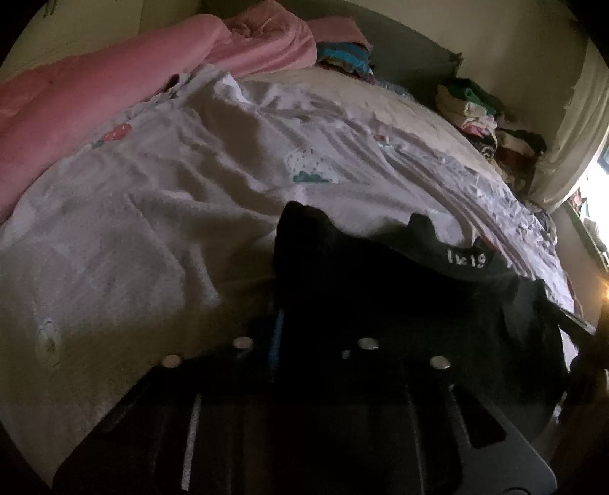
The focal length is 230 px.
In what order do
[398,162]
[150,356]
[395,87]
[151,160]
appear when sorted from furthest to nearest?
[395,87]
[398,162]
[151,160]
[150,356]

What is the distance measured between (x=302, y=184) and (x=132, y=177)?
0.166m

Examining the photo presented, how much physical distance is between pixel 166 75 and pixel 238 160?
0.283 metres

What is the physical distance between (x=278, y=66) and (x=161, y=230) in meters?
0.826

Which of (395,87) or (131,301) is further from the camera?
(395,87)

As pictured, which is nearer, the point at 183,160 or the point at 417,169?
the point at 183,160

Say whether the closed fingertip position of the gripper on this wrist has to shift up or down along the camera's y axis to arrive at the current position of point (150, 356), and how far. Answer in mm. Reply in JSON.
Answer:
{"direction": "down", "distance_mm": 26}

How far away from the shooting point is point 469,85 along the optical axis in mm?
1027

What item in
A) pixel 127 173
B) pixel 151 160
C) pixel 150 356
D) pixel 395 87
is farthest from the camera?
pixel 395 87

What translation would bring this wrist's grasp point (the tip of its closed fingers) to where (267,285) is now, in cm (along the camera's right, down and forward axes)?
(-2.2, -1.0, 0.5)

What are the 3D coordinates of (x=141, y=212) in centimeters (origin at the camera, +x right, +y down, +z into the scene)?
(-11.9, -2.2, 14.0)

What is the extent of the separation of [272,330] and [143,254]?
0.330 ft

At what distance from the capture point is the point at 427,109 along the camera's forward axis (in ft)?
3.980

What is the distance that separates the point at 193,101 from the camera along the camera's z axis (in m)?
0.309

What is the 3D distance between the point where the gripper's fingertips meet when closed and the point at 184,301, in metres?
0.069

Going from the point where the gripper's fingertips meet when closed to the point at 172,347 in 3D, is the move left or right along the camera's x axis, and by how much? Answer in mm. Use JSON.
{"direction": "left", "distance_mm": 70}

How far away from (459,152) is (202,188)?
91.5 centimetres

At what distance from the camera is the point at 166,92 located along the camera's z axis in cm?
28.9

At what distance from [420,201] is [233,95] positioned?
1.041ft

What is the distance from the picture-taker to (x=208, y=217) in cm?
14.7

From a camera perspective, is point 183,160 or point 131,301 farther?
point 183,160

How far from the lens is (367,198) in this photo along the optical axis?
218 mm

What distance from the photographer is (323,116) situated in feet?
1.080

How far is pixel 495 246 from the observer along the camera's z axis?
28.2 cm

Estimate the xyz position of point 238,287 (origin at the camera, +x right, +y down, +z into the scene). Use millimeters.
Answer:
(-38, 26, 131)

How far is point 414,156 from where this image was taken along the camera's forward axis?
404 mm

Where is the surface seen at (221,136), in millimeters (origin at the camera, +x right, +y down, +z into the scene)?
(-101, -130, 254)
